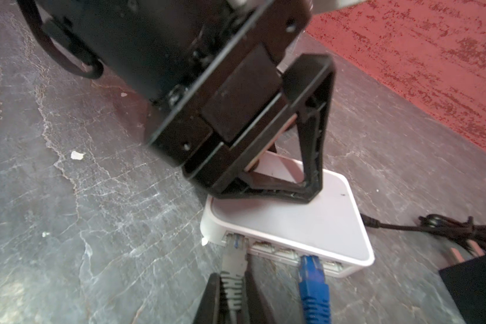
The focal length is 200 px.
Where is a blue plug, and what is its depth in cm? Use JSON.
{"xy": [313, 287], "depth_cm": 10.5}
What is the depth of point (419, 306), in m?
0.129
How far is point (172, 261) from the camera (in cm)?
10.8
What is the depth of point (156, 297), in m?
0.096
